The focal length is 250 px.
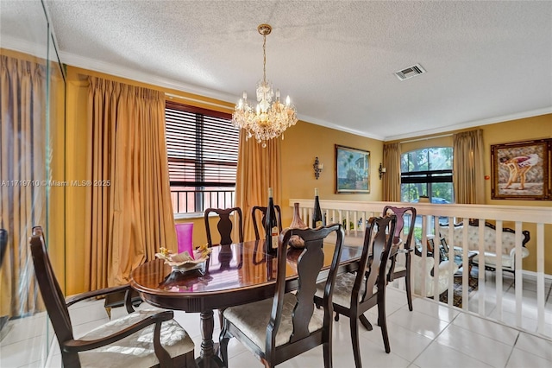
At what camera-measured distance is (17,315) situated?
4.16 feet

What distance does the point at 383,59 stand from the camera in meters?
2.78

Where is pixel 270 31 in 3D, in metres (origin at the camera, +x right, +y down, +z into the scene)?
(-0.05, -1.39, 2.29)

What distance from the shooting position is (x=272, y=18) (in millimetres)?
2127

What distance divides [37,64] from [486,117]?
6.53m

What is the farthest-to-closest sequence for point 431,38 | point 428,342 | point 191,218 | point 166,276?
point 191,218
point 431,38
point 428,342
point 166,276

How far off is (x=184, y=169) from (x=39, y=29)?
1997mm

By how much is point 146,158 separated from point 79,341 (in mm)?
2350

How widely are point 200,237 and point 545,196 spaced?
5794 millimetres

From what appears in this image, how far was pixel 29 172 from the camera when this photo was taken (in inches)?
59.3

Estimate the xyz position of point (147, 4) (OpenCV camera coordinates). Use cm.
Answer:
(-100, -140, 196)

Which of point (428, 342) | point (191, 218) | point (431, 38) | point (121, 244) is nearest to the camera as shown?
point (428, 342)

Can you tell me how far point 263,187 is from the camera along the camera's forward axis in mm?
4156

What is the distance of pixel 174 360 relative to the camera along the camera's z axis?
1.21m

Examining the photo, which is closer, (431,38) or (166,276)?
(166,276)

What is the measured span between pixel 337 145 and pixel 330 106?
4.47ft

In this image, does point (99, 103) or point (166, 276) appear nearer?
point (166, 276)

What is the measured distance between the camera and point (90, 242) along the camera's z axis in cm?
272

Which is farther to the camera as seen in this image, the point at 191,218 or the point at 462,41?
the point at 191,218

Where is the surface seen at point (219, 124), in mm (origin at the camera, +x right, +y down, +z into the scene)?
(-872, -912, 3859)

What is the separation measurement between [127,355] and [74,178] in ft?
7.58

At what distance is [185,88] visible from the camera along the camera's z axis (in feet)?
11.3

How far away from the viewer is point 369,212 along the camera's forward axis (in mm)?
3457
